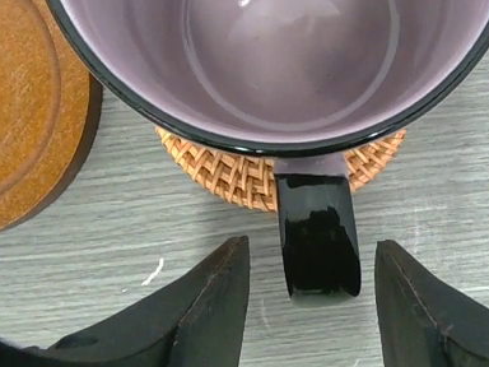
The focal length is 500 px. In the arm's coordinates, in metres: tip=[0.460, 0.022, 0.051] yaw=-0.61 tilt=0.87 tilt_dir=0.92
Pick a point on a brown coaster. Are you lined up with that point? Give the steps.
Brown coaster: at (9, 101)
Going straight down, the gripper lands at: (310, 249)
Offset right in the picture ≈ -0.103 m
Offset up in the picture ≈ 0.048 m
Picture right, in the arm's axes = (cos(yaw), sin(yaw)) = (cos(-0.61), sin(-0.61)) = (0.820, -0.573)
Picture up, in the arm's axes = (-sin(yaw), cos(yaw)) = (0.573, 0.820)
Move = offset right · picture right + offset up · picture up = -0.103 · (0.820, -0.573) + 0.048 · (0.573, 0.820) = (-0.057, 0.098) m
Goal = tip + move = (0.460, 0.022) + (-0.057, 0.098) = (0.403, 0.120) m
Length of the move = √((-0.057)² + 0.098²) = 0.113 m
Lined up (within 0.02 m)? 0.113 ≥ 0.02, so no
